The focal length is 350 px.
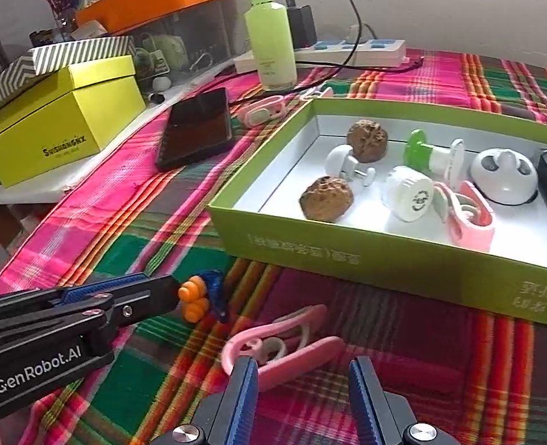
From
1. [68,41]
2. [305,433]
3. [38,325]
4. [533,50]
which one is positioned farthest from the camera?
[68,41]

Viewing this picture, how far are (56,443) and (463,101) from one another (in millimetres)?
412

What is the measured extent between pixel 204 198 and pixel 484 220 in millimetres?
187

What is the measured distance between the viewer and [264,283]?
17.8 cm

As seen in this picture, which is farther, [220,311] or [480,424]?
[220,311]

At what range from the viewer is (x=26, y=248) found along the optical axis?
289mm

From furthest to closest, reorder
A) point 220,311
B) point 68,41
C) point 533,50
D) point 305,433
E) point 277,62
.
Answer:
point 68,41
point 533,50
point 277,62
point 220,311
point 305,433

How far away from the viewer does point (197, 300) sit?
162mm

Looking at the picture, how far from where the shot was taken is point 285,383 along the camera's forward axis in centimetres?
13.3

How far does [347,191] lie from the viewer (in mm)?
185

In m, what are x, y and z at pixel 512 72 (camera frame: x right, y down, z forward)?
(0.320, -0.226, 0.371)

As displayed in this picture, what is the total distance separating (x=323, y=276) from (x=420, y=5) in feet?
1.883

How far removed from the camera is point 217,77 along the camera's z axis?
1.817ft

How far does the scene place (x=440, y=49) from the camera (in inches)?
20.59

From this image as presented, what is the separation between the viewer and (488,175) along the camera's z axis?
181 mm

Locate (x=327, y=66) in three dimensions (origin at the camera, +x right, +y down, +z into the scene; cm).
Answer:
(7.0, -22.0, 45.1)

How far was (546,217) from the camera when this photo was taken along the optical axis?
16.3 cm

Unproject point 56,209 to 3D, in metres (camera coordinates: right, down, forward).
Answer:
(-0.235, -0.023, 0.326)

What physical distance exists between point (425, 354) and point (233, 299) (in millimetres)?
97

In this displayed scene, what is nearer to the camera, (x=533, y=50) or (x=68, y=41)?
(x=533, y=50)

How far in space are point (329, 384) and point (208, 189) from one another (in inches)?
6.99

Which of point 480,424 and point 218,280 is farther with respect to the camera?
point 218,280

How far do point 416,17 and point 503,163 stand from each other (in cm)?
48.5
